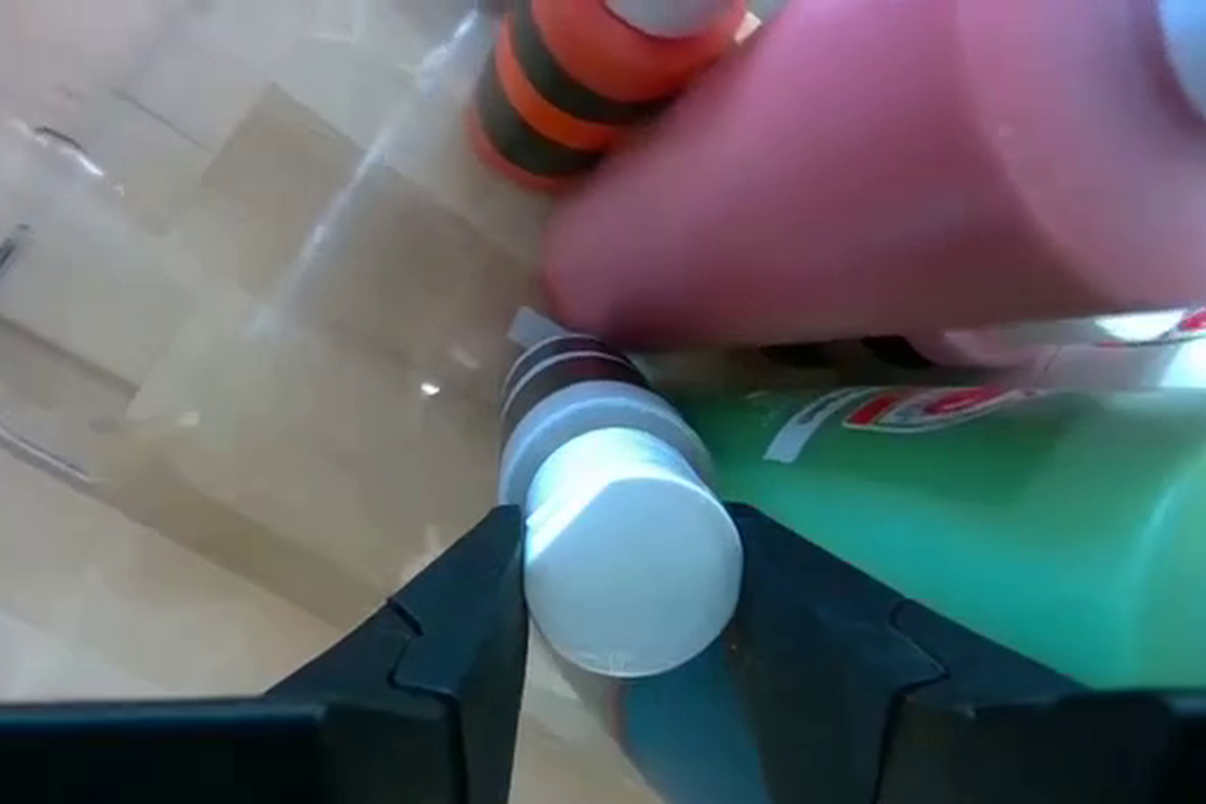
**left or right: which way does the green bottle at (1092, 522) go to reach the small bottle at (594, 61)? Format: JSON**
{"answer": "left"}

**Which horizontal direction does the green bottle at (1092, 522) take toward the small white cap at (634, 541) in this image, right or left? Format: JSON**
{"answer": "left"}

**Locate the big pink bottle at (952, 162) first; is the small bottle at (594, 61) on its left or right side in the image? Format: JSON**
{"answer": "left"}

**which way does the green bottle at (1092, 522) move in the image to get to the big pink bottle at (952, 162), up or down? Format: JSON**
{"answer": "up"}

